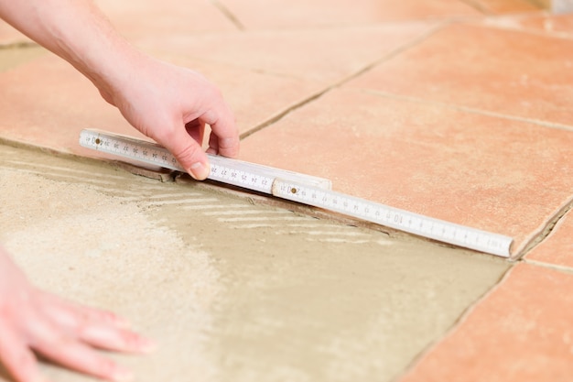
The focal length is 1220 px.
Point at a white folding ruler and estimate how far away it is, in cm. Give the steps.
Position in the image: (303, 191)
Edges: (83, 133), (508, 246)
Size in pixels = √((508 − 83)² + (246 − 133)²) = 440 px
Actual size ≈ 39.5 cm
Depth = focal length × actual size / size in pixels = 1220 × 39.5 / 440 = 109.5 cm
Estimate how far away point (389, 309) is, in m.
0.959
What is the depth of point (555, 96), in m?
1.402
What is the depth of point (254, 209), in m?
1.104
